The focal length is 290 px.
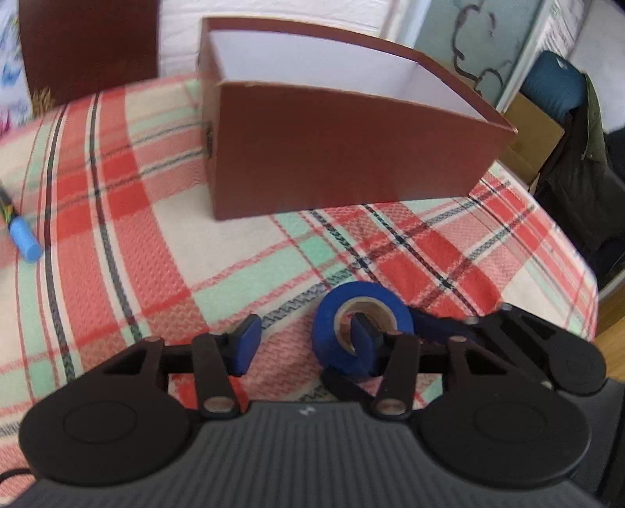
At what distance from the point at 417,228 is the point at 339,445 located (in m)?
0.217

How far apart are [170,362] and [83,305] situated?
0.331 feet

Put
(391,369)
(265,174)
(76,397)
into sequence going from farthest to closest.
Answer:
(265,174), (391,369), (76,397)

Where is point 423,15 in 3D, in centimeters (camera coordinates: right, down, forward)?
(27.5, -54.4, 46.4)

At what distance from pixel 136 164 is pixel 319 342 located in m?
0.208

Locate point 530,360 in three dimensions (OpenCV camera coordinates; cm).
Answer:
(11.5, 5.5, 10.7)

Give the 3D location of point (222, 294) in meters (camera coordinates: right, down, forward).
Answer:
(-0.048, 0.025, 0.165)

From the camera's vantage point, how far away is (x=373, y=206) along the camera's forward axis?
0.806 ft

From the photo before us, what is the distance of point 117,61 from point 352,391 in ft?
1.504

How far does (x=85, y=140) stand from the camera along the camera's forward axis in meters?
0.221

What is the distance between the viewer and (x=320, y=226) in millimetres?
215

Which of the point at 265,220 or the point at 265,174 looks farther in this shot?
the point at 265,220

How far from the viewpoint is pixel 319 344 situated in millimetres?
144

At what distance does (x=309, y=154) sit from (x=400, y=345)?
4.91 inches

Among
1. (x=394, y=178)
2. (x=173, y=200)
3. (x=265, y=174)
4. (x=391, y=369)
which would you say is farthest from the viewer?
(x=394, y=178)

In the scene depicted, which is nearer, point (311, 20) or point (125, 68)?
point (125, 68)

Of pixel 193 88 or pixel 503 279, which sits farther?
pixel 193 88

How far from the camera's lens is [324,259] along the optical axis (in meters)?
0.195

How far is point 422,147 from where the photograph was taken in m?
0.196

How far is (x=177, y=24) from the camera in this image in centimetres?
30.4

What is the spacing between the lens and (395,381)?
0.069 metres

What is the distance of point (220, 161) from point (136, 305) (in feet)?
0.317

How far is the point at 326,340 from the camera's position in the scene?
144 mm
